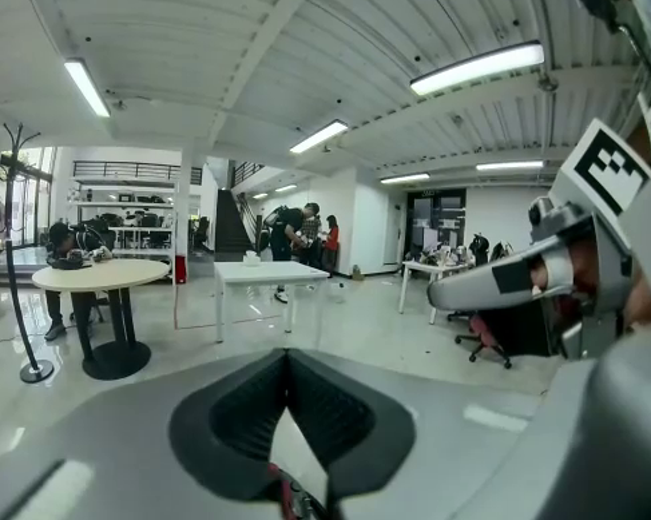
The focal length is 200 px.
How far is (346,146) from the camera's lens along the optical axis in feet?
10.233

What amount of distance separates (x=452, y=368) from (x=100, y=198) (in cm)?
568.8

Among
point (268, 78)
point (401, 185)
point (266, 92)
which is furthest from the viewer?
point (401, 185)

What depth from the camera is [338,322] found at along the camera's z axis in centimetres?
231.7

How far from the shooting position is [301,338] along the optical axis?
5.997 ft

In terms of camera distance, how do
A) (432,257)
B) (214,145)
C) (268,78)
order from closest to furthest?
(268,78)
(432,257)
(214,145)

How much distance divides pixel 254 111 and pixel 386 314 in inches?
130.99

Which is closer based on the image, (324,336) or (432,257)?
(324,336)

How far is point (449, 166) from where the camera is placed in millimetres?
3429

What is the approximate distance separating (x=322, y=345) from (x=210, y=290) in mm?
2029

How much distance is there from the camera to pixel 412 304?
10.636 ft

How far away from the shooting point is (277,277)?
4.035ft

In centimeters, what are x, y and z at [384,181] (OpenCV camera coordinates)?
(138.6, -179.1, 450.7)

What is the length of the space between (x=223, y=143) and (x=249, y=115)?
1541mm

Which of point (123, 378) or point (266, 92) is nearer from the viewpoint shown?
point (123, 378)

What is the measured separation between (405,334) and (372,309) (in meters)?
0.765

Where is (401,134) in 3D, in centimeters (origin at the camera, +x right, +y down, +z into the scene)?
(125.3, -193.7, 286.5)

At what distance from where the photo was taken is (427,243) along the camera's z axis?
9.280 ft

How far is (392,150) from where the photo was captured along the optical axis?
137.85 inches

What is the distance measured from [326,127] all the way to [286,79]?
0.714m

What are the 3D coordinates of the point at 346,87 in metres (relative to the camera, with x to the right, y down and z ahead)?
(0.318, -1.918, 1.886)

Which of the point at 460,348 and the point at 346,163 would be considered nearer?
the point at 460,348

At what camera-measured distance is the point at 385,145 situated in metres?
3.301
